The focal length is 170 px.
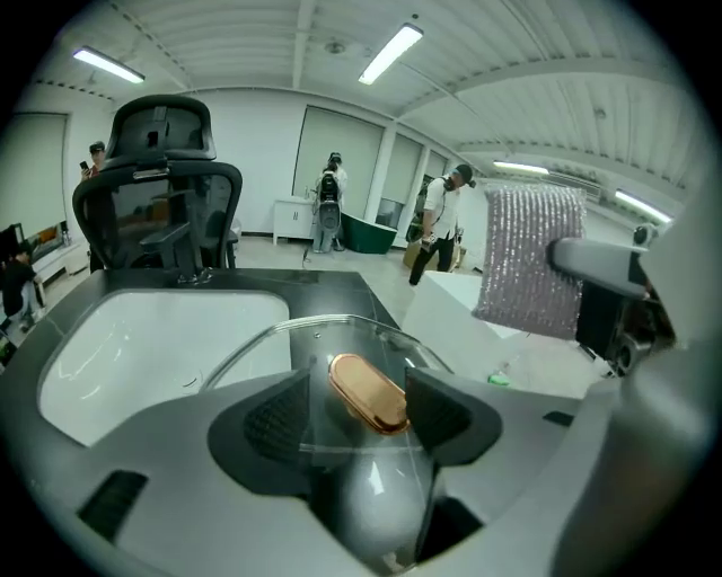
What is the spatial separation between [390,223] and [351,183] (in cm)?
128.3

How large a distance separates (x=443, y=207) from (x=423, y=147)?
2764mm

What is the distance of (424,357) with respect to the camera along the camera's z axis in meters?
0.23

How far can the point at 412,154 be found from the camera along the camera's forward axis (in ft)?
10.03

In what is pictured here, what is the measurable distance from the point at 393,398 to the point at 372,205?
3.69 meters

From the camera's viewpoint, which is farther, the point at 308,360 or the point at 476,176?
the point at 476,176

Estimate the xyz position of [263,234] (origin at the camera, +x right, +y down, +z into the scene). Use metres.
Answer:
(-1.781, -0.969, 2.887)

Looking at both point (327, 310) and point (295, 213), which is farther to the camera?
point (295, 213)

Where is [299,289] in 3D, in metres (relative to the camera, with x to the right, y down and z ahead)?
(-0.120, 0.005, 0.337)

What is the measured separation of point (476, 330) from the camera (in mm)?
792

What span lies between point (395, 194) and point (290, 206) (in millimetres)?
2260

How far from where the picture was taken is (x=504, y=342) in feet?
2.18

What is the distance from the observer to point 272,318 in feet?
0.84

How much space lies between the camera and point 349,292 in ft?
1.19

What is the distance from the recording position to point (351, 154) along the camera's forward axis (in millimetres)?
2775

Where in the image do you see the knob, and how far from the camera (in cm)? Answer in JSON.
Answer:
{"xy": [368, 394], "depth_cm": 10.8}

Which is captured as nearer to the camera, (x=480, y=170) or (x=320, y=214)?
(x=320, y=214)

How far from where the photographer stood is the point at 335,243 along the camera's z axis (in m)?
3.00
